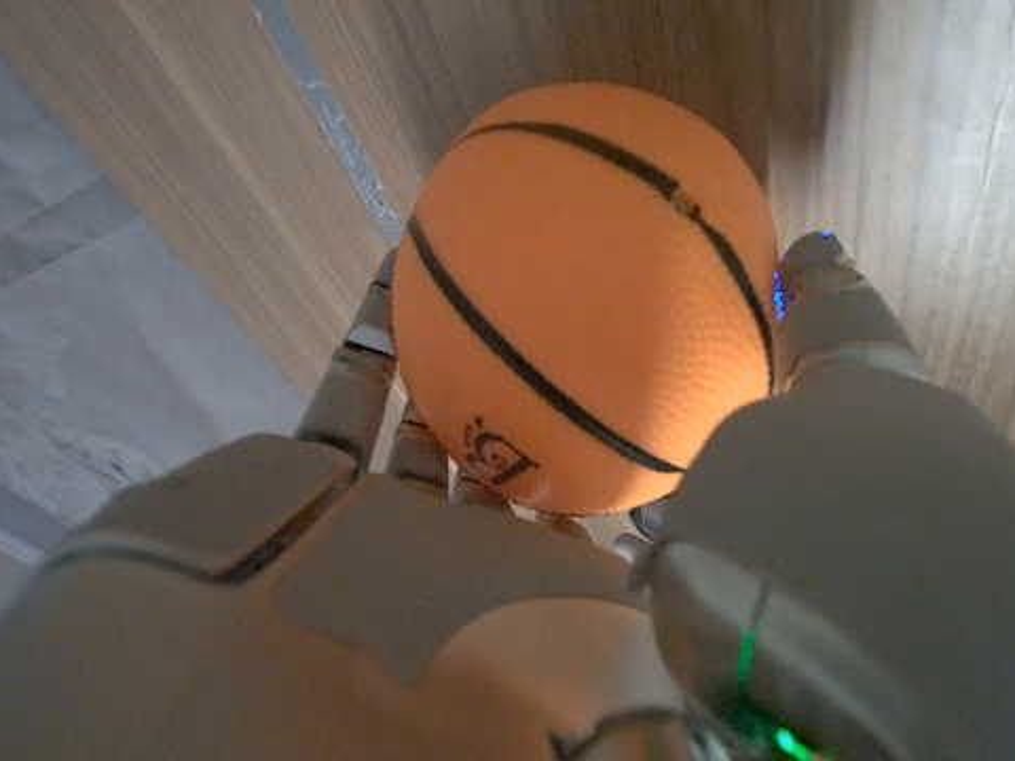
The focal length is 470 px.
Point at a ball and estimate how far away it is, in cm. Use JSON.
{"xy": [588, 318], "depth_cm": 9.7}
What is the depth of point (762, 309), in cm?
10.2
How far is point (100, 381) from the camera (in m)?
0.352
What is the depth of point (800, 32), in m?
0.121
